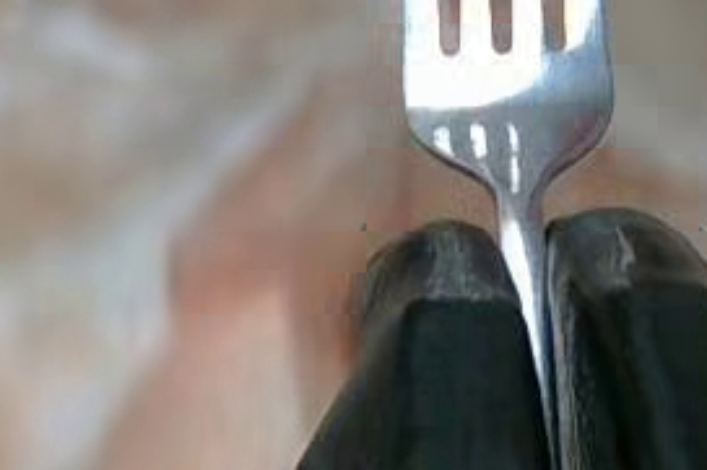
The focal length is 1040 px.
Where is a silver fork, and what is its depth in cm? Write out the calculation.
Position in the image: (513, 115)
Edge pixels: (406, 107), (612, 107)
Apparent span = 612 - 406 = 206 px
Physical span ~ 2.3 cm
Distance = focal length * physical span / apparent span = 1040 * 2.3 / 206 = 11.6 cm
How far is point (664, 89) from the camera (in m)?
0.254
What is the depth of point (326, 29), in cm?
26.2
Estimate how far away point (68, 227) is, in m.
0.210
